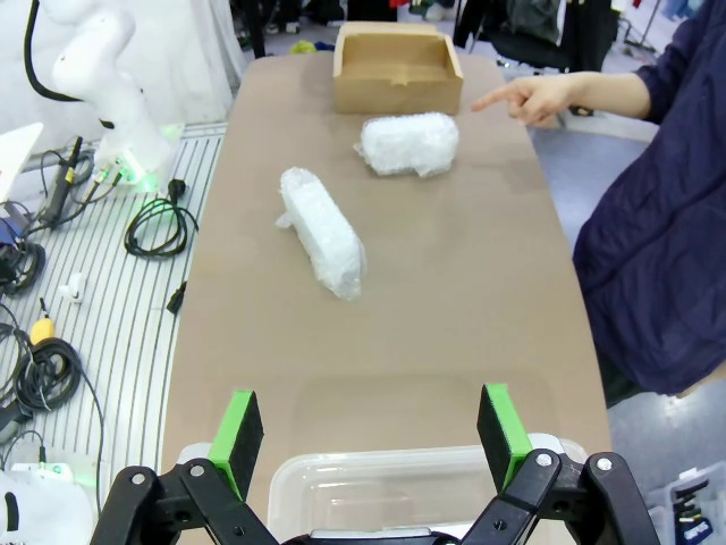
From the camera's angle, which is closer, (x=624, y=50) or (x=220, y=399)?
(x=220, y=399)

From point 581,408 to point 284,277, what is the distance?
45.8 centimetres

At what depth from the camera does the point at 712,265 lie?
1.328ft

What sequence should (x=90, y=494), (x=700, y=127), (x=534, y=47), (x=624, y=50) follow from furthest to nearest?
(x=624, y=50) → (x=534, y=47) → (x=90, y=494) → (x=700, y=127)

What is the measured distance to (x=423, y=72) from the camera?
0.843 metres

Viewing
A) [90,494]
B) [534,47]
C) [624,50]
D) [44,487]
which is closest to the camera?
[44,487]

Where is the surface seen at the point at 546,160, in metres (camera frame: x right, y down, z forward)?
(0.975, -0.643, 2.005)

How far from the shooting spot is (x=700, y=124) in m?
0.398

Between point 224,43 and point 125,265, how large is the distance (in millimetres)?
1693

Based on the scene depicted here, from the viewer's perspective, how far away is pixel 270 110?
78.6 cm

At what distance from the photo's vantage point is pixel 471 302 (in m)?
0.570

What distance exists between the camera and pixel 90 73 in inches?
22.24

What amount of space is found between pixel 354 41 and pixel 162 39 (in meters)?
1.304

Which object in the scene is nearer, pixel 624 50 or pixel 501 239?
pixel 501 239

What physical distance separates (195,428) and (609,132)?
8.833 ft

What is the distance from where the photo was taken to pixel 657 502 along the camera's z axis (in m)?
1.093

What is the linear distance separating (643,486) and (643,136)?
2.146 metres

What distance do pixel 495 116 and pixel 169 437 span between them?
2.663 feet

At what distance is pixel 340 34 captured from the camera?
2.576ft

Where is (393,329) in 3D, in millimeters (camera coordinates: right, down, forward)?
(39, 65, 552)

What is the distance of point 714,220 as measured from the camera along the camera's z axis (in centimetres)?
39.5

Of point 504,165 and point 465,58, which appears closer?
point 504,165

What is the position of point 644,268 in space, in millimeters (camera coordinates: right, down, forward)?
(434, -20, 537)
